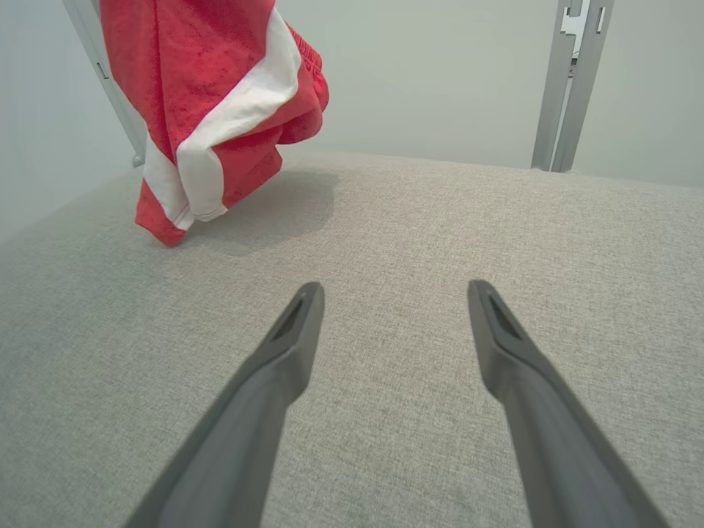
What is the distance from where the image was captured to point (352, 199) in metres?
0.38

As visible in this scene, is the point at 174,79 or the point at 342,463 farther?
the point at 174,79

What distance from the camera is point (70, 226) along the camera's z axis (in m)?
0.44

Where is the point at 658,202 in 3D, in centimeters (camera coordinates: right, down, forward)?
(29.8, -6.0, 32.4)

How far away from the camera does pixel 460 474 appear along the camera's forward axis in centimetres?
17.4

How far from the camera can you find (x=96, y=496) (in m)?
0.21

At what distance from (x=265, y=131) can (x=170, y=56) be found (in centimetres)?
8.0

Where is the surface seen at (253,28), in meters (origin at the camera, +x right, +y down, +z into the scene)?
(-0.069, -0.166, 0.259)

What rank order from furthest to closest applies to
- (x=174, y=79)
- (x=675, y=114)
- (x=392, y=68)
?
(x=392, y=68)
(x=675, y=114)
(x=174, y=79)

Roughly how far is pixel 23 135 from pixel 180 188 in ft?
2.27

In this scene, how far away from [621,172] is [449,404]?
648 millimetres

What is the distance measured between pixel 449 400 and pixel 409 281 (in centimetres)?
9.6

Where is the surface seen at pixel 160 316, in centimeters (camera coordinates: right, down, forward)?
(-14.7, 4.1, 29.2)

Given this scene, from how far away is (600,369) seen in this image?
0.645ft

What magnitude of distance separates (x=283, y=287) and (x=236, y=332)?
0.05 meters

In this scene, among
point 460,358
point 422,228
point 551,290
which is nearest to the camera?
point 460,358

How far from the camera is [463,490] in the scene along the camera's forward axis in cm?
16.9

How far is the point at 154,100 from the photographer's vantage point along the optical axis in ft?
0.90

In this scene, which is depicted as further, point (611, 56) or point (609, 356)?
point (611, 56)

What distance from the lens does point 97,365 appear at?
10.63 inches

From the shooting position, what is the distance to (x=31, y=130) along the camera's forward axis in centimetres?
76.0

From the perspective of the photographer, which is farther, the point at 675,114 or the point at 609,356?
the point at 675,114

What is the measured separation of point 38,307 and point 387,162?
0.39 metres
